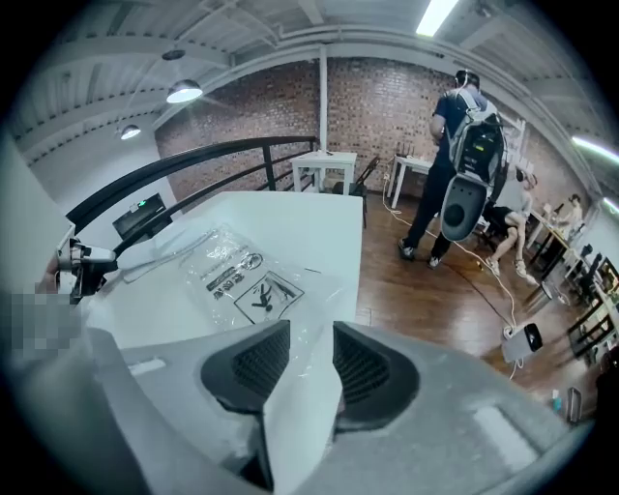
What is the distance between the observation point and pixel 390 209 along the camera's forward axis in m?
2.027

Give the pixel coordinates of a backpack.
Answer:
[464,165]

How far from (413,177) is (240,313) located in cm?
298.1

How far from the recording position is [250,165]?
281.8 centimetres

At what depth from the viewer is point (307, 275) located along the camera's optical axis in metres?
0.218

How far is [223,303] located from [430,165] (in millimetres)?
2583

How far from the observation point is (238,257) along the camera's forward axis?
0.256 meters

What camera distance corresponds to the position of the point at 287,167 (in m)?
2.720

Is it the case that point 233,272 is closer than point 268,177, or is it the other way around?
point 233,272

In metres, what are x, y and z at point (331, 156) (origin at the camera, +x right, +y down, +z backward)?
(0.208, -0.941, -1.336)

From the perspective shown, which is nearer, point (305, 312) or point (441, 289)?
point (305, 312)

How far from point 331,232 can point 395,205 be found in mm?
2263

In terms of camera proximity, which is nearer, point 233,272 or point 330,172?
point 233,272

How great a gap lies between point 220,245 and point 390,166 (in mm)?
2801

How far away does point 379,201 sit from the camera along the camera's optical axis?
2236 mm

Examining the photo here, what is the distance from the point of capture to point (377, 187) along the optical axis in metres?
2.445

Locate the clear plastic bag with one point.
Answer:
[243, 276]

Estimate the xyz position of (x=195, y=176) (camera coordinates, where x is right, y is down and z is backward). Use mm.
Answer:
(-3241, -2027, -3234)

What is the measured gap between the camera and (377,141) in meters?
1.960
